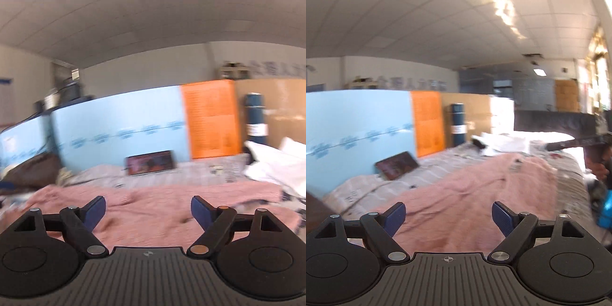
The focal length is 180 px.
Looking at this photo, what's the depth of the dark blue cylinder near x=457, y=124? 80 centimeters
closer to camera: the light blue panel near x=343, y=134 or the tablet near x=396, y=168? the light blue panel
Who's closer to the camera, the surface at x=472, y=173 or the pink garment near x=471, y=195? the pink garment near x=471, y=195
